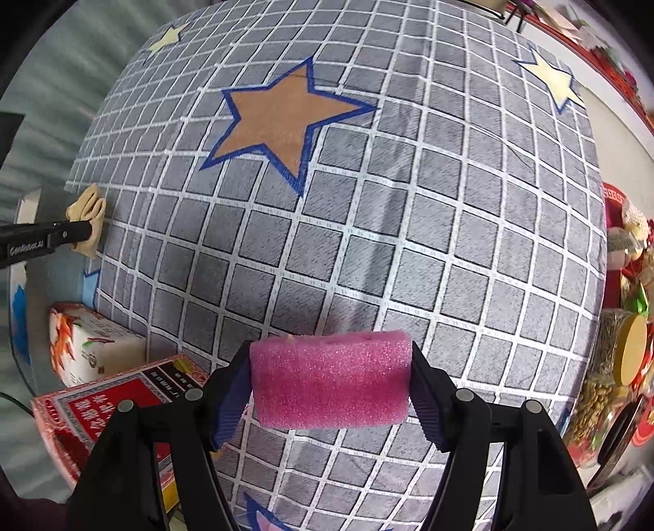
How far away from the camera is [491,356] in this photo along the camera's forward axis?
16.0 centimetres

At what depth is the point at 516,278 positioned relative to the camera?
0.524ft

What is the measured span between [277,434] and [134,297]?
19.1 centimetres

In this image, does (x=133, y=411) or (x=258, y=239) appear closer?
(x=133, y=411)

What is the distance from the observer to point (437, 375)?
0.285 feet

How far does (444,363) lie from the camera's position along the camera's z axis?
0.165 m

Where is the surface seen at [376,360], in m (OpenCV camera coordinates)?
(0.019, 0.034, 0.099)

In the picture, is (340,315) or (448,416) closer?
(448,416)

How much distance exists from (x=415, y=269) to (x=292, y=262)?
88mm

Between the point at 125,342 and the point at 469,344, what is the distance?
0.289 m

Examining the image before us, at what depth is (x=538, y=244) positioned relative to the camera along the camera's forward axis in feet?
0.513

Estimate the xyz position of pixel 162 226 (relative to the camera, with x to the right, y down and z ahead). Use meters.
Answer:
(-0.159, -0.050, 0.197)

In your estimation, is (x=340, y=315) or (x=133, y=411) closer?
(x=133, y=411)

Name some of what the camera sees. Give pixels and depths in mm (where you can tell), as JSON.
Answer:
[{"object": "squishy pink foam block", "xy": [330, 380], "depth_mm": 98}, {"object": "orange-brown star", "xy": [282, 119], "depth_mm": 186}, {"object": "grey cloth", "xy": [409, 245], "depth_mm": 171}, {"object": "pale yellow star", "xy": [556, 82]}]

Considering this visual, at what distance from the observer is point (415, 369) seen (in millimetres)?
94

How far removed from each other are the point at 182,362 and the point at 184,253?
0.311 ft

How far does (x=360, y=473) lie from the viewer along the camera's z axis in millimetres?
169

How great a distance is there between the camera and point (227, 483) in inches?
7.01
